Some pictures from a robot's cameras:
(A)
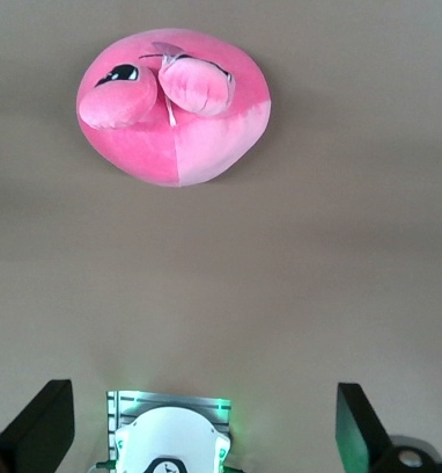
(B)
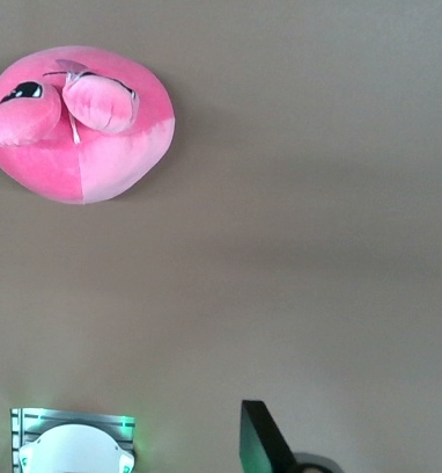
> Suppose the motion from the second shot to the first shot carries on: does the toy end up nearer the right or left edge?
Right
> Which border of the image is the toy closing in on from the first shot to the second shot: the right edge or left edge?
Left edge
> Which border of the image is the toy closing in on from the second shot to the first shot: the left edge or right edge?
Right edge
